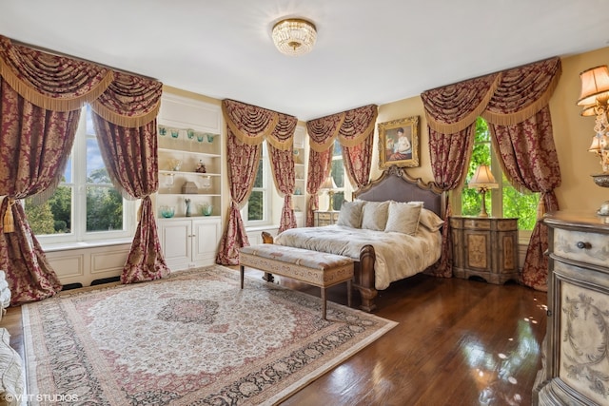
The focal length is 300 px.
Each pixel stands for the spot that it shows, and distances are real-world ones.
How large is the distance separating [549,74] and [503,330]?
3.06 m

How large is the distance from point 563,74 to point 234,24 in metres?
3.81

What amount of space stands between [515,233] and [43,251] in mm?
5618

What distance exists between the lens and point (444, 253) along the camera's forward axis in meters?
4.22

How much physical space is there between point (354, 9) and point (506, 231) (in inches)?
124

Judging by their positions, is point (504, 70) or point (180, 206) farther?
point (180, 206)

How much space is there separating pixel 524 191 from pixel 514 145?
2.01 ft

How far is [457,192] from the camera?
4.52 metres

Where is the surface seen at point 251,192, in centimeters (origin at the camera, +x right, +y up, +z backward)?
(-101, 20, -573)

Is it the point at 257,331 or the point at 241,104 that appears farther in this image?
the point at 241,104

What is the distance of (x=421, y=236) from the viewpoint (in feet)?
12.8

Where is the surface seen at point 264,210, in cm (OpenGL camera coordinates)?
(-82, -15, -604)

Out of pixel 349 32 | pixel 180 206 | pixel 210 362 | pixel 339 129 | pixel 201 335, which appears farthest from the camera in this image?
pixel 339 129

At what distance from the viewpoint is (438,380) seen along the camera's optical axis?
5.90ft

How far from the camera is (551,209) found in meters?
3.58

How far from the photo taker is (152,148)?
4172 mm

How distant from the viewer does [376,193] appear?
520cm

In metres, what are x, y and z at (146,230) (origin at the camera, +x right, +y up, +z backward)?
(-2.15, -0.37, -4.06)

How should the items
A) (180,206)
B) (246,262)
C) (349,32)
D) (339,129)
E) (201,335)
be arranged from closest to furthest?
(201,335)
(349,32)
(246,262)
(180,206)
(339,129)

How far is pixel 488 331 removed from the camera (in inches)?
96.7

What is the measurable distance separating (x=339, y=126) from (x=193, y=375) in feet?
15.9

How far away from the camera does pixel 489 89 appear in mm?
3957

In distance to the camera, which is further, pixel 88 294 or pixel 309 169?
pixel 309 169
